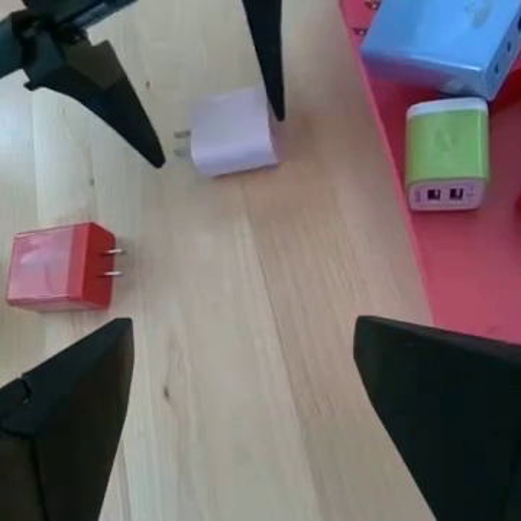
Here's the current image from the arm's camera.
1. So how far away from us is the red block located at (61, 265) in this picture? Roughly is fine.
Approx. 26 cm
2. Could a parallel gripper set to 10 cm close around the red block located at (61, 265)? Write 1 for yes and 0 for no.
1
